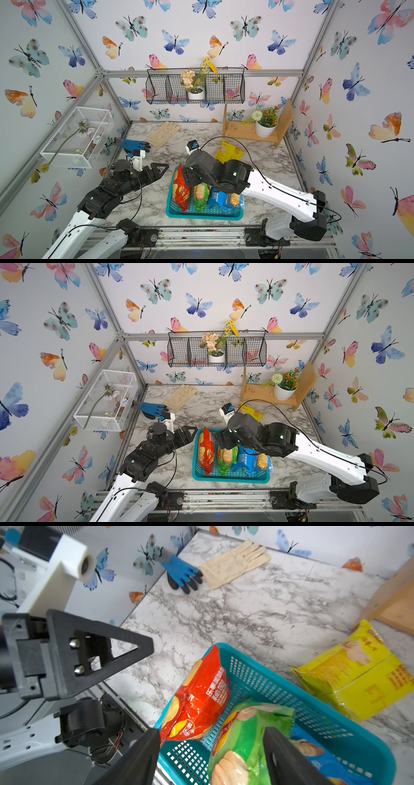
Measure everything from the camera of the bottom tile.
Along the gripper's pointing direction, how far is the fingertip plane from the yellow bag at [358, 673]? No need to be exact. around 19cm
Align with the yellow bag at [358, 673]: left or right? right
